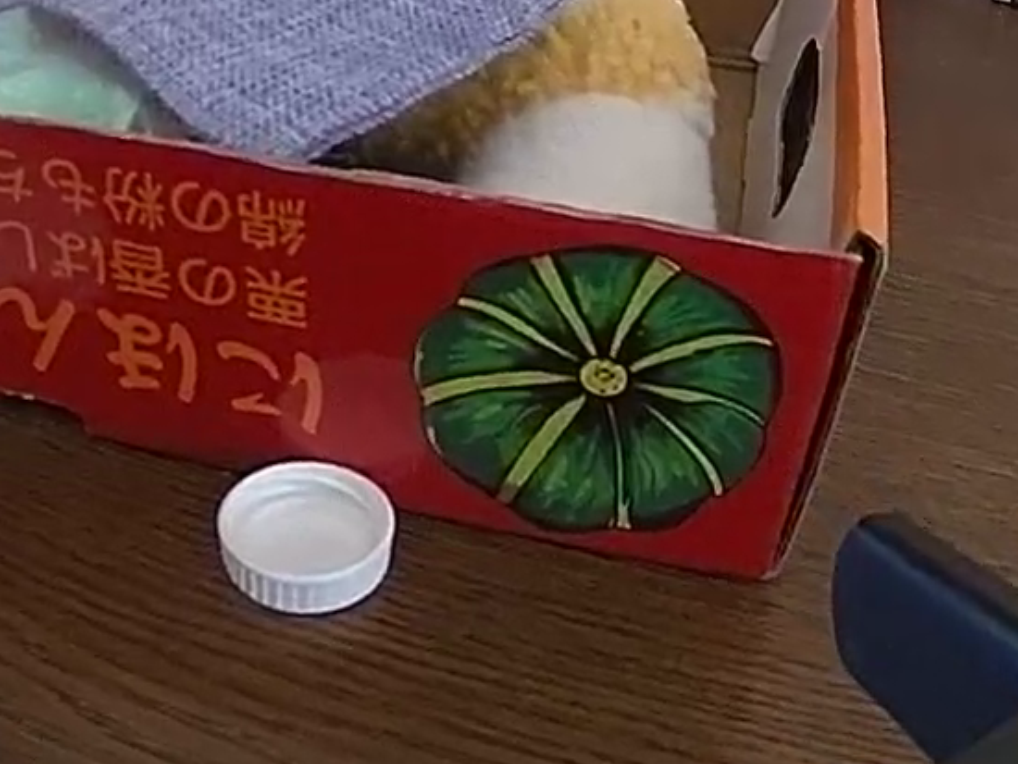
Which way should the gripper drift, right or left, to steer clear of the red cardboard box at <97, 272>?
=> Right
If the arm reached for the image centre instead of the red cardboard box at <97, 272>, which way would it need to shift to reach the red cardboard box at <97, 272>, left or right?
=> Left
